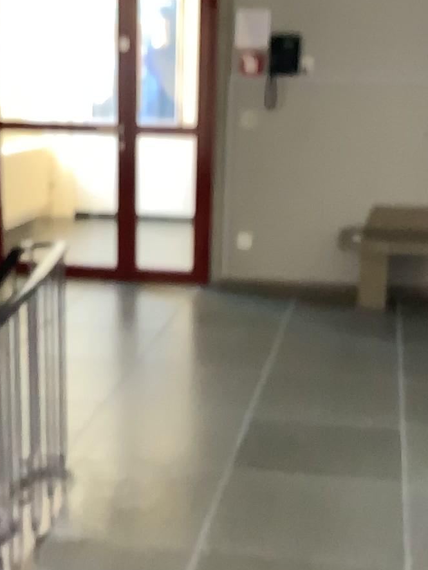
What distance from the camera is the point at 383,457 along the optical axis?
167 inches

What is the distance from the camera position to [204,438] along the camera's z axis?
4409 millimetres

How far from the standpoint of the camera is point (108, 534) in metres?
3.55

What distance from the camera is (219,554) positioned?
340 centimetres

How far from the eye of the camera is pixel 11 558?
347 centimetres

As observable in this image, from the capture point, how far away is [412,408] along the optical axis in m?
4.76

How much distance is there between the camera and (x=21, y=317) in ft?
11.8

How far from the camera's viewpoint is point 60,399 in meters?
3.79
